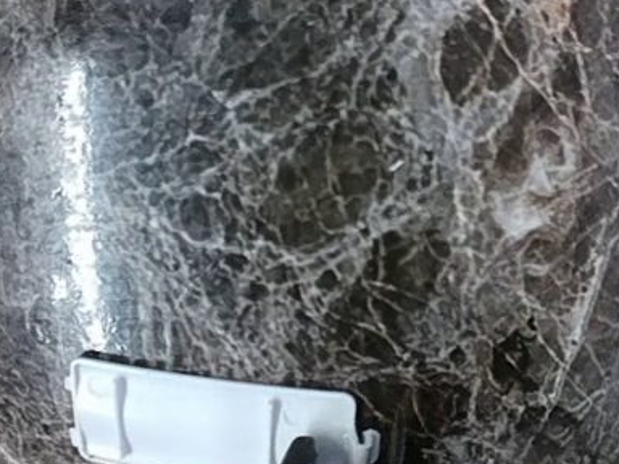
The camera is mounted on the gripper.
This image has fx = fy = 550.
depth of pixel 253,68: 9.0 cm
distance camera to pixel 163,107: 9.2 cm
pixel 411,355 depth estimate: 9.7 cm
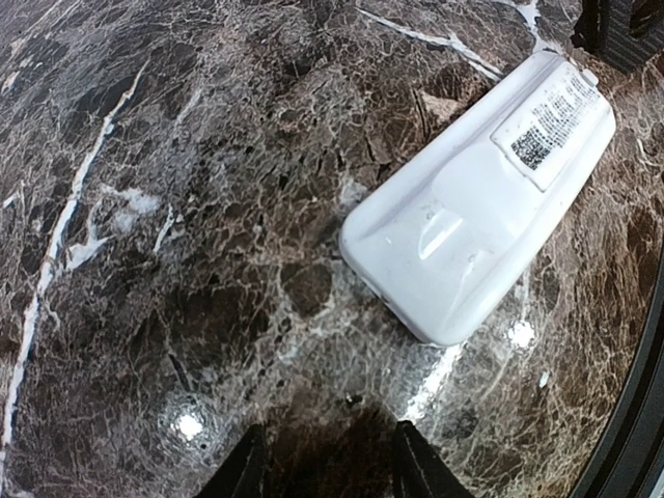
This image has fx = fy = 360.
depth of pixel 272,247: 11.0 cm
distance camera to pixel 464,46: 13.3 cm
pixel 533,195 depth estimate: 9.3 cm
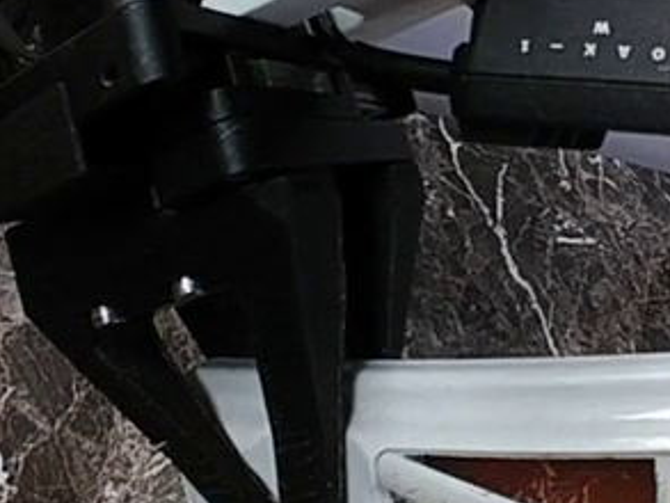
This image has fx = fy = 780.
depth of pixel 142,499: 35.9 cm
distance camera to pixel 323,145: 13.6 cm
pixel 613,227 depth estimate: 62.7 cm
